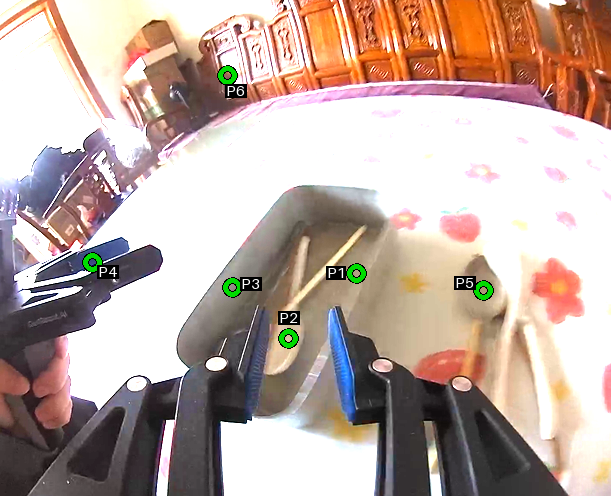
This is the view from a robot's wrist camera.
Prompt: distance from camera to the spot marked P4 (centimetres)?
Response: The spot marked P4 has a depth from the camera of 17.8 cm.

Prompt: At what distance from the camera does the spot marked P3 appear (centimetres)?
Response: From the look of it, the spot marked P3 is 23.5 cm from the camera.

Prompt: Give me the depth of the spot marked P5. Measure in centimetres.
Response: Relative to the camera, the spot marked P5 sits at a depth of 17.0 cm.

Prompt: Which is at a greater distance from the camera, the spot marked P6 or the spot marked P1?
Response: Comparing the spot marked P1 and the spot marked P6, the more distant object is the spot marked P6.

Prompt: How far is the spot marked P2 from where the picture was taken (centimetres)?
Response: Looking through the camera, the spot marked P2 is about 20.1 cm away.

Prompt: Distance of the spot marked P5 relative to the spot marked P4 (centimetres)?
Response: The actual distance between the spot marked P4 and the spot marked P5 is close to 32.8 cm.

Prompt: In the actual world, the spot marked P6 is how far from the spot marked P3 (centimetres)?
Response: The Euclidean distance from the spot marked P6 to the spot marked P3 measures 177.8 cm.

